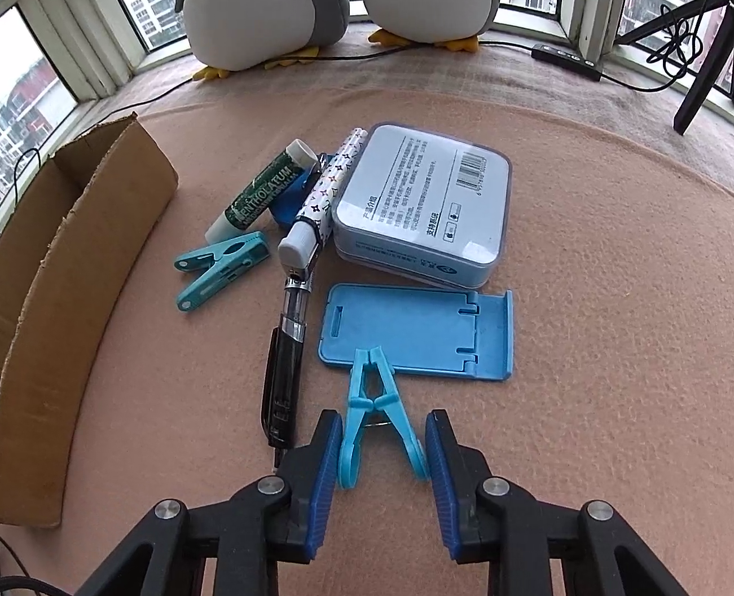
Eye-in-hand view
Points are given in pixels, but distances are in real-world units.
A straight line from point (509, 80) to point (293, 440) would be 0.29m long.
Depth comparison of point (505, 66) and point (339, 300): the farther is point (505, 66).
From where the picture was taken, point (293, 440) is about 0.13m away.
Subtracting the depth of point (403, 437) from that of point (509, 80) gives 0.11m.
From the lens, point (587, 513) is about 0.06m away.
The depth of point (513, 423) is 0.12m.
